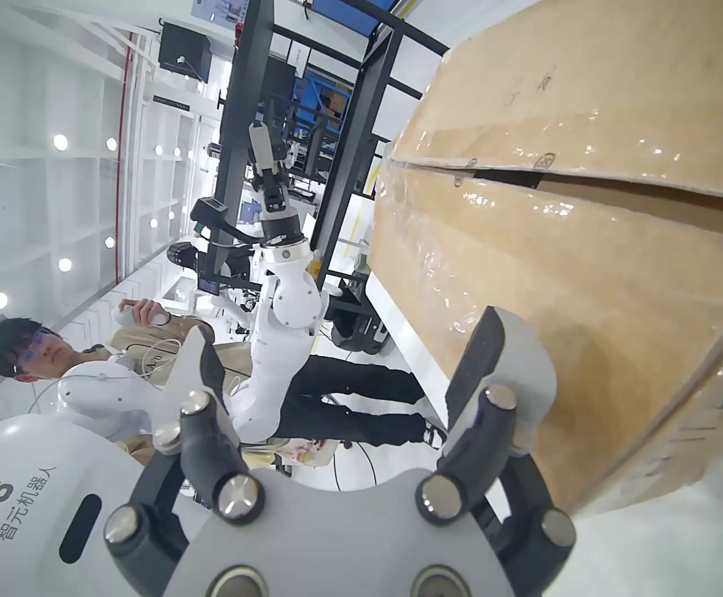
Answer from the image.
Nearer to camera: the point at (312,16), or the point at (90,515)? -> The point at (90,515).
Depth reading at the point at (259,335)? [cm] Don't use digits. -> Forty-six centimetres.
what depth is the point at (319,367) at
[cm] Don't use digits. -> One hundred twelve centimetres.
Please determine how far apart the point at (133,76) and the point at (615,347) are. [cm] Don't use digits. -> Five hundred eighty-four centimetres.
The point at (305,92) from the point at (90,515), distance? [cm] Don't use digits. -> Three hundred seventy-four centimetres.
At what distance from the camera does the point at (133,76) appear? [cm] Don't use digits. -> Three hundred fifty-six centimetres.
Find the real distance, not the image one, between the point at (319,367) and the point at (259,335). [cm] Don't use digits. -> Sixty-nine centimetres.
